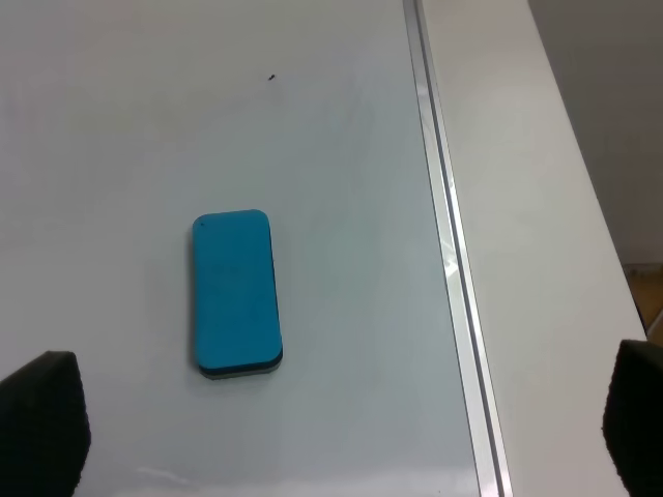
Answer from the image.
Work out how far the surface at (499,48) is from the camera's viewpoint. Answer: The range from the camera to the surface at (499,48) is 54.6 cm.
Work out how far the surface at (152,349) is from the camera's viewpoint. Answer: The range from the camera to the surface at (152,349) is 38.2 cm.
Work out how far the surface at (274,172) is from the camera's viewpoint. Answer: The range from the camera to the surface at (274,172) is 45.3 cm.
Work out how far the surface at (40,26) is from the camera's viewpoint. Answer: The range from the camera to the surface at (40,26) is 52.9 cm.
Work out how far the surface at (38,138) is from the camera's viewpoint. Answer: The range from the camera to the surface at (38,138) is 46.2 cm.
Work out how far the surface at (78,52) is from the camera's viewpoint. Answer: The range from the camera to the surface at (78,52) is 51.3 cm.
